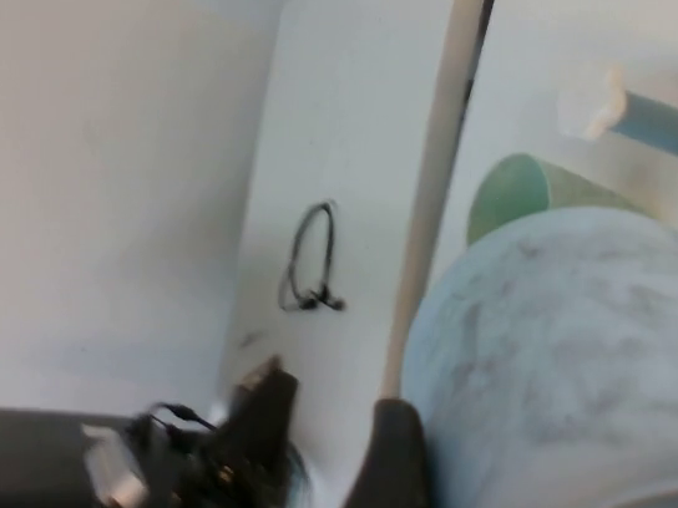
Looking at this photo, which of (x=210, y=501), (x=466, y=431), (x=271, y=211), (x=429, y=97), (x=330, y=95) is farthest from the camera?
(x=271, y=211)

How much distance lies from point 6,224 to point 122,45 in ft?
1.260

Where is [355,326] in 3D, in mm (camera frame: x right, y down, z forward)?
(18, 79, 820)

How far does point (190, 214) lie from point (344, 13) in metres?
0.632

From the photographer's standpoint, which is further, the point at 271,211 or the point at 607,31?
the point at 271,211

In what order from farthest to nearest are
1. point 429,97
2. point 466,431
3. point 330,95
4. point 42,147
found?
point 42,147 → point 330,95 → point 429,97 → point 466,431

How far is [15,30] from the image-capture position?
50.56 inches

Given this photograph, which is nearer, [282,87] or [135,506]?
[135,506]

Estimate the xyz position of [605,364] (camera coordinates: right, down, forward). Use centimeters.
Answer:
(3.1, 1.3, 8.9)

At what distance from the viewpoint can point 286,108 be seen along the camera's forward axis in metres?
1.163

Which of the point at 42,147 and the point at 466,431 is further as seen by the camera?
the point at 42,147

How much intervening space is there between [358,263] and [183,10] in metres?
0.755

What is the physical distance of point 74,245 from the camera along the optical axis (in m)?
1.426

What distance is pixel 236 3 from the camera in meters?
1.317

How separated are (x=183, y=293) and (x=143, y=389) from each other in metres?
0.216

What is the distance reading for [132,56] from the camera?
1.363m

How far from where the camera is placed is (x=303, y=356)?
95.0 cm

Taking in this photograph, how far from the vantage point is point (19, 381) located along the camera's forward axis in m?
1.458

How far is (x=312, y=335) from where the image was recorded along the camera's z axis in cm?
93.4

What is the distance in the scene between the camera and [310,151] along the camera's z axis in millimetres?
1034

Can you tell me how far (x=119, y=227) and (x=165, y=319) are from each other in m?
0.216

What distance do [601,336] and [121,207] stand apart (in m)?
1.420

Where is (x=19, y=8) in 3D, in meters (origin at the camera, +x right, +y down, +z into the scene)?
(-0.535, -0.412, 1.275)
